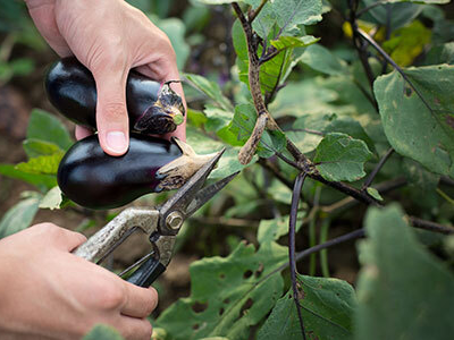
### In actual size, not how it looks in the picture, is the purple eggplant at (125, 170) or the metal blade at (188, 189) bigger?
The purple eggplant

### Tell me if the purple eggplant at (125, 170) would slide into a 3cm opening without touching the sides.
No

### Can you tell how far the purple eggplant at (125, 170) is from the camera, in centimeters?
50.6cm

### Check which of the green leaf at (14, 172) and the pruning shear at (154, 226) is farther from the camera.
The green leaf

